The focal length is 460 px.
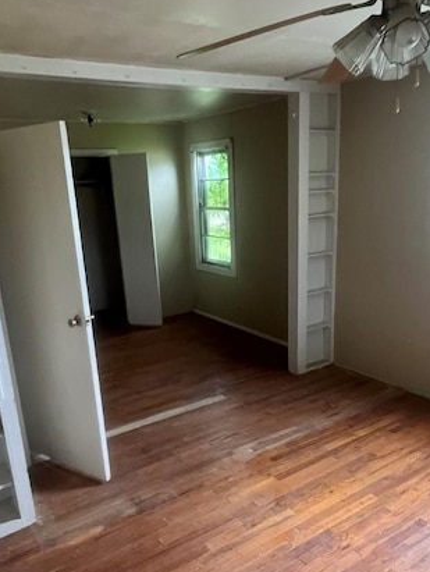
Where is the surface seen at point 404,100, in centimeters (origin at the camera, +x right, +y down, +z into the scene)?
(138, -131, 350)

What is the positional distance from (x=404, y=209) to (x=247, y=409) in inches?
76.5

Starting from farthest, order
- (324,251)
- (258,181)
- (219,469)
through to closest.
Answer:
1. (258,181)
2. (324,251)
3. (219,469)

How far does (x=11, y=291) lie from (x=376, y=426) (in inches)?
100

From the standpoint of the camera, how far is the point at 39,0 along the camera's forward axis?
1975 mm

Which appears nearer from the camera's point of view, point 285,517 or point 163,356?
point 285,517

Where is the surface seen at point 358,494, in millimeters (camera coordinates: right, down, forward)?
(796, 1172, 2451)

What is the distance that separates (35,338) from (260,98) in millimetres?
2988

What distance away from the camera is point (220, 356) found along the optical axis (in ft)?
15.3

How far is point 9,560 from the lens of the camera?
2112 mm

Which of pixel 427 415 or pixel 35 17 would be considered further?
pixel 427 415

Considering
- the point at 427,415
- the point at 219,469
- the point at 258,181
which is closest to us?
the point at 219,469

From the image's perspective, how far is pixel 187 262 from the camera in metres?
6.22

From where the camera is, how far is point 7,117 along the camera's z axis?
4677 millimetres

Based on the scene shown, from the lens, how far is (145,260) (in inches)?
224

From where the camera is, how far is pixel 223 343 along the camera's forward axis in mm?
5071

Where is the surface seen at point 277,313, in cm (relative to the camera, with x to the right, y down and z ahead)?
(67, 34, 492)

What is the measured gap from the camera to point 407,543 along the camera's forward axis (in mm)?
2084

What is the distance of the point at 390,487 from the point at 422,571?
0.59 metres

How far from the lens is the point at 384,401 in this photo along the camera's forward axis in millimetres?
3534

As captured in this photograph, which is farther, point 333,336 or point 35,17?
point 333,336

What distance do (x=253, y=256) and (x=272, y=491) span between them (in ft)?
9.95

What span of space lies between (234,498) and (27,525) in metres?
1.11
